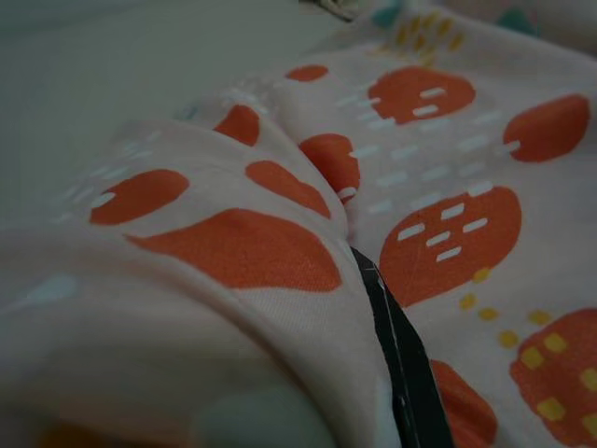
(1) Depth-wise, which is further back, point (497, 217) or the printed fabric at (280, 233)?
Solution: Point (497, 217)
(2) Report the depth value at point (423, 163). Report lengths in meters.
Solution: 0.110 m
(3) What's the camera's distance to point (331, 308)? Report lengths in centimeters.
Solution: 6.2 cm
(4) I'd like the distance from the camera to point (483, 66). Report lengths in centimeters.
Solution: 12.6 cm
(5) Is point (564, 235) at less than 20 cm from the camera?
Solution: Yes
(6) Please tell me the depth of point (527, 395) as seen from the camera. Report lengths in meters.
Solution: 0.075 m
